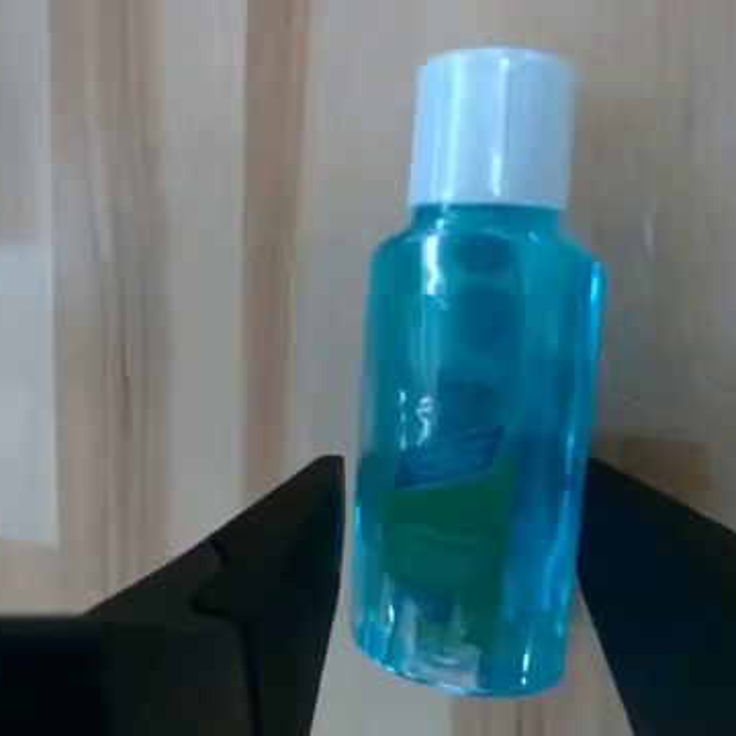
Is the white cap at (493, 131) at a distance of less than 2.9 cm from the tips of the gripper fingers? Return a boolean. false
